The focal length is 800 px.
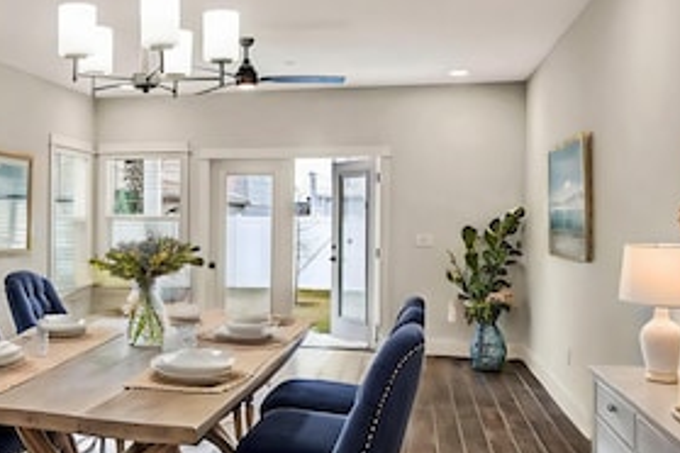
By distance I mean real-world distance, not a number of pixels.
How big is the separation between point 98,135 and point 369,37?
11.6ft

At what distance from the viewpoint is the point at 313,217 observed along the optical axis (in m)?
9.19

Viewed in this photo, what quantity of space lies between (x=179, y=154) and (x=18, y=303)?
430 centimetres

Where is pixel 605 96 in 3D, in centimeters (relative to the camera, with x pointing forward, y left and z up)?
(466, -135, 68)

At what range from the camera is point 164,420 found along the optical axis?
194cm

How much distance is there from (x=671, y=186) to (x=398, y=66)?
350 centimetres

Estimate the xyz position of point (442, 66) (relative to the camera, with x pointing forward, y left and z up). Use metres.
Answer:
(6.82, -0.77, 1.28)

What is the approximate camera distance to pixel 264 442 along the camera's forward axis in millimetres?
2755

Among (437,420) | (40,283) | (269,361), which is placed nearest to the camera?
(269,361)

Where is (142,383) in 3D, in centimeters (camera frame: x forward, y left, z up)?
(231, 59, -47)

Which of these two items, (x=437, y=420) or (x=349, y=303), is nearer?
(x=437, y=420)

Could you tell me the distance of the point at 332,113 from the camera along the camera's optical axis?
25.6 feet

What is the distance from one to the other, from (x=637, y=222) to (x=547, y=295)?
255 centimetres

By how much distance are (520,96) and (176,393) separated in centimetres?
601

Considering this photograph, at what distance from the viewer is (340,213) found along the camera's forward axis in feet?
27.4

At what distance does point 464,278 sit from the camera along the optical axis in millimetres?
7563

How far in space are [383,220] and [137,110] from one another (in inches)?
105

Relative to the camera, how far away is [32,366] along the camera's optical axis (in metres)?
2.47

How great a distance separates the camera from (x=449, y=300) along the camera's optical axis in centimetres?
767

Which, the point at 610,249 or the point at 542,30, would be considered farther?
the point at 542,30

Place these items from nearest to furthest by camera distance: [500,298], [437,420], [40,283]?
[40,283] < [437,420] < [500,298]

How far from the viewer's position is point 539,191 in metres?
6.83
